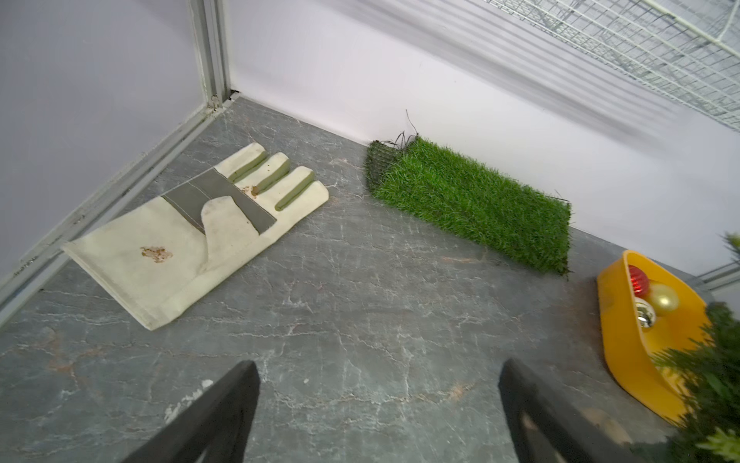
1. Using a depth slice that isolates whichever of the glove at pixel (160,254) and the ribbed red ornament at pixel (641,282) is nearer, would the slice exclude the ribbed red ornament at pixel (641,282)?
yes
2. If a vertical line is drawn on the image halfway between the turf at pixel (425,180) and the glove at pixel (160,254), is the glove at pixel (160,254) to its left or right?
left
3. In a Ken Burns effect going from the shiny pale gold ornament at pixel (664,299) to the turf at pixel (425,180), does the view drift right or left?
left
